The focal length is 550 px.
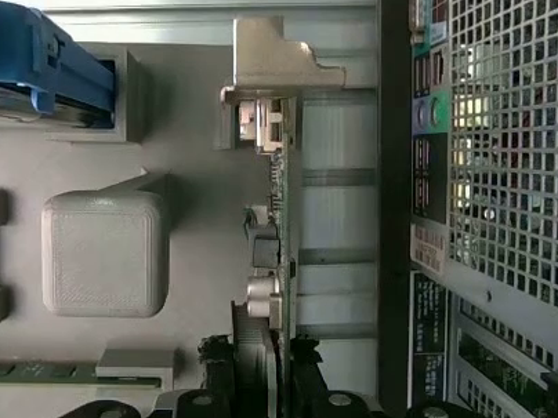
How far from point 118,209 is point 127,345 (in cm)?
16.4

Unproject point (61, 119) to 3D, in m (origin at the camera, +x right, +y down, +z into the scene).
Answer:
(-0.075, -0.031, 0.180)

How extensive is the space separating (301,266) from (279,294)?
12.2cm

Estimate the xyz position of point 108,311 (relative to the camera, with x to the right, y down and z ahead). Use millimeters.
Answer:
(-40, 24, 125)

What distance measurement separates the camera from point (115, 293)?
0.407ft

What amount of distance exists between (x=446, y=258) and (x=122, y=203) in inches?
5.83

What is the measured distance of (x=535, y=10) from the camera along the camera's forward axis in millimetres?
160

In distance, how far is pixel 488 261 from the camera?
19.3 centimetres

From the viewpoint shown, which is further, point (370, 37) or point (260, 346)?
point (370, 37)

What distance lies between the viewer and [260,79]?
12.9 centimetres

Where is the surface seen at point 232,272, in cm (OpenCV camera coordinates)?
(-2.3, 3.1, 26.9)

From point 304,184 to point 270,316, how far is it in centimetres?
12.6

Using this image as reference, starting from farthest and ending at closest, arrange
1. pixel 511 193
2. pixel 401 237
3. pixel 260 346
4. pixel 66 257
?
1. pixel 401 237
2. pixel 511 193
3. pixel 260 346
4. pixel 66 257

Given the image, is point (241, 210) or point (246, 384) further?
point (241, 210)

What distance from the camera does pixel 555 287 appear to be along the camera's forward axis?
0.511 ft

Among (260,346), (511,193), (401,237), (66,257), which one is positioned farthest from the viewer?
(401,237)

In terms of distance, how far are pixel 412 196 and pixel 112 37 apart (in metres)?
0.162

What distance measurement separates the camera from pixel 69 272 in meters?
0.122

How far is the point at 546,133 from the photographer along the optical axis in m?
0.158

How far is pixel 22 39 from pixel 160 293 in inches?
2.53

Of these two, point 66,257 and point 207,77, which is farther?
point 207,77

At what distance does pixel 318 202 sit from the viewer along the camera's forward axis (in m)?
0.275

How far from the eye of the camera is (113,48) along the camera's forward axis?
0.214m
